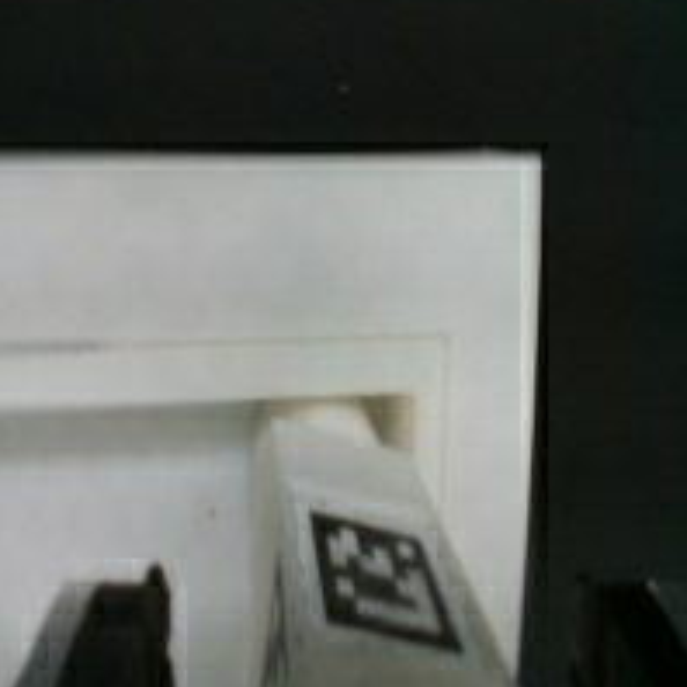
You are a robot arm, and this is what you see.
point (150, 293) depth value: 4.3 in
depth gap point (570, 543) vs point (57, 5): 1.6 in
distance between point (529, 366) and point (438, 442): 0.9 in
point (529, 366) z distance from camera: 4.8 in
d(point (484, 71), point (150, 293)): 3.5 in
